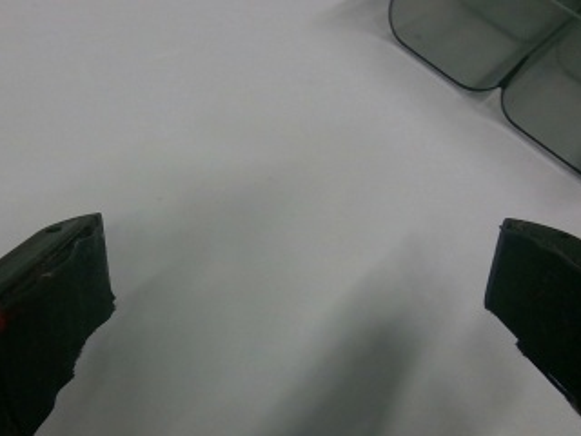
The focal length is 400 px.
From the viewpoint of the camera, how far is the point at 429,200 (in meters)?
0.143

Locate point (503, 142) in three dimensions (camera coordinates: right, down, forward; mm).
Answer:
(87, -31, 167)

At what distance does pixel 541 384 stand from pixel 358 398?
0.056 metres

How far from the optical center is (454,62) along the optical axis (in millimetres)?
185

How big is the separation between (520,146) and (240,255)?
12.6 centimetres

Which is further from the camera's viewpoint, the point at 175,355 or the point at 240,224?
the point at 240,224

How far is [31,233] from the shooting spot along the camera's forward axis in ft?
0.351

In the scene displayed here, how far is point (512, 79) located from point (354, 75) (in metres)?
0.076

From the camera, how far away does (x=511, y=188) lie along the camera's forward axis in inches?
6.08

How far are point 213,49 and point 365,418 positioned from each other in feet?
0.470

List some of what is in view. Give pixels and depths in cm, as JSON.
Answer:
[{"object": "box", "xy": [547, 82], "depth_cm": 19.2}]

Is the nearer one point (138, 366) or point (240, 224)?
point (138, 366)

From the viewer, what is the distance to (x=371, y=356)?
4.39 inches

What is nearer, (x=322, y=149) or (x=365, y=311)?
(x=365, y=311)

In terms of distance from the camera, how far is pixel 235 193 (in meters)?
0.128

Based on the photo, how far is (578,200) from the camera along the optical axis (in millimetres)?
158

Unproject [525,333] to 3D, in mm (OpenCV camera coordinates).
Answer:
(48, 24, 84)

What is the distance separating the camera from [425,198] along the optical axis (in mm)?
144
